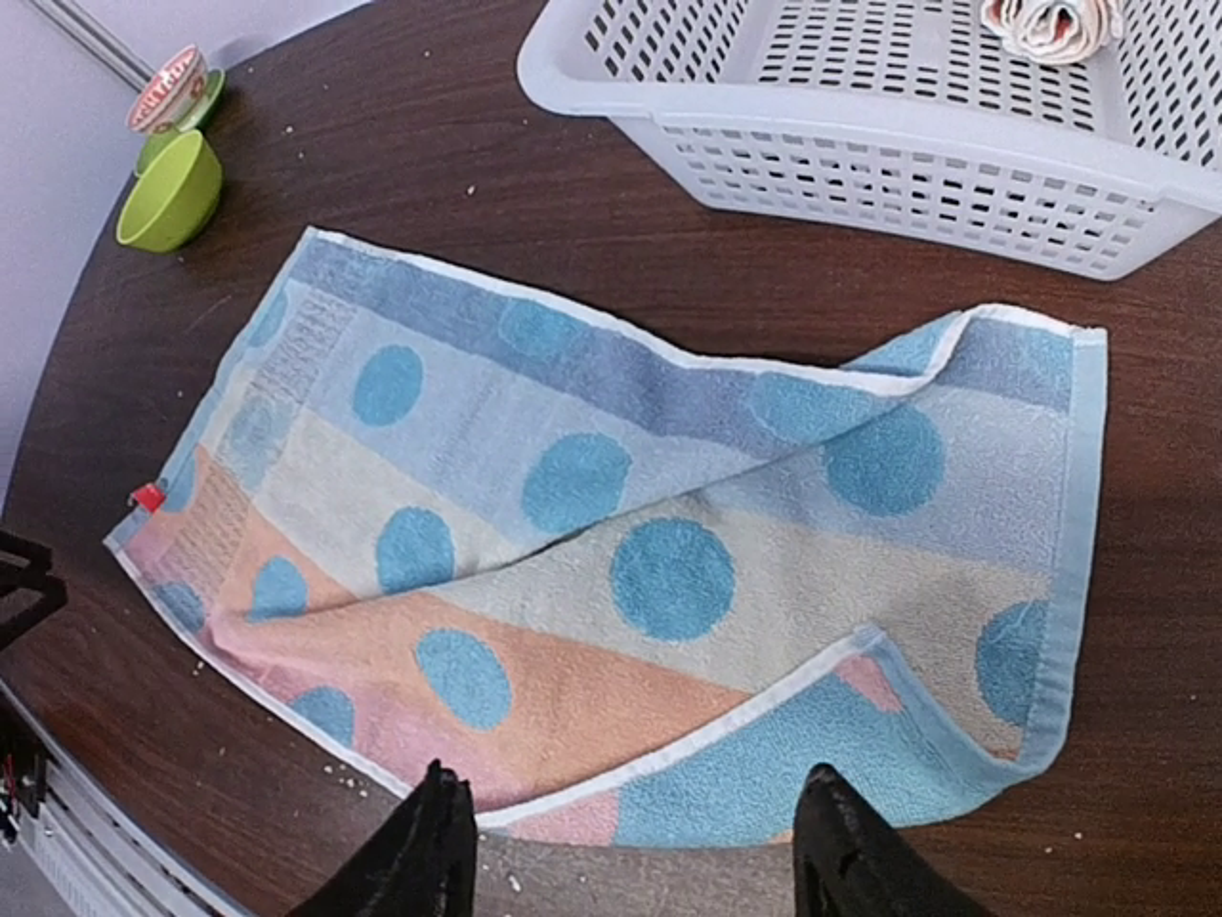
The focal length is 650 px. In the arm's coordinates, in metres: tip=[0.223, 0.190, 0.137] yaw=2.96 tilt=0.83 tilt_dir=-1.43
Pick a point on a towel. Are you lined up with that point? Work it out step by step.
Towel: pixel (503, 535)
Spot straight below the gripper: (756, 735)
Gap right in the image ≈ -0.098 m
Gap up in the image ≈ 0.080 m
Image right, in the arm's axes = (cos(yaw), sin(yaw)) = (cos(2.96), sin(2.96)) = (-0.984, 0.181)
Image up, in the arm's axes = (-sin(yaw), cos(yaw)) = (-0.181, -0.984)
Move = gap right * image right + gap up * image up = -0.098 * (-0.984, 0.181) + 0.080 * (-0.181, -0.984) = (0.082, -0.096) m
Goal = tip + move = (0.223, 0.190) + (0.082, -0.096) = (0.305, 0.094) m
Length of the move = sqrt(0.082^2 + (-0.096)^2) = 0.126 m
Lined up (within 0.02 m)? 0.126 >= 0.02, so no
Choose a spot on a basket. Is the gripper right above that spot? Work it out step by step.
Basket: pixel (884, 115)
Spot straight below the gripper: (756, 735)
Gap right in the image ≈ 0.066 m
Gap up in the image ≈ 0.150 m
Image right, in the arm's axes = (cos(yaw), sin(yaw)) = (cos(2.96), sin(2.96)) = (-0.984, 0.181)
Image up, in the arm's axes = (-sin(yaw), cos(yaw)) = (-0.181, -0.984)
Move = gap right * image right + gap up * image up = 0.066 * (-0.984, 0.181) + 0.150 * (-0.181, -0.984) = (-0.092, -0.136) m
Goal = tip + move = (0.223, 0.190) + (-0.092, -0.136) = (0.131, 0.054) m
Length of the move = sqrt((-0.092)^2 + (-0.136)^2) = 0.164 m
Lined up (within 0.02 m)? 0.164 >= 0.02, so no
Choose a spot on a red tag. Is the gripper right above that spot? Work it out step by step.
Red tag: pixel (149, 495)
Spot straight below the gripper: (756, 735)
Gap right in the image ≈ -0.354 m
Gap up in the image ≈ 0.117 m
Image right, in the arm's axes = (cos(yaw), sin(yaw)) = (cos(2.96), sin(2.96)) = (-0.984, 0.181)
Image up, in the arm's axes = (-sin(yaw), cos(yaw)) = (-0.181, -0.984)
Move = gap right * image right + gap up * image up = -0.354 * (-0.984, 0.181) + 0.117 * (-0.181, -0.984) = (0.327, -0.179) m
Goal = tip + move = (0.223, 0.190) + (0.327, -0.179) = (0.550, 0.011) m
Length of the move = sqrt(0.327^2 + (-0.179)^2) = 0.373 m
Lined up (within 0.02 m)? 0.373 >= 0.02, so no
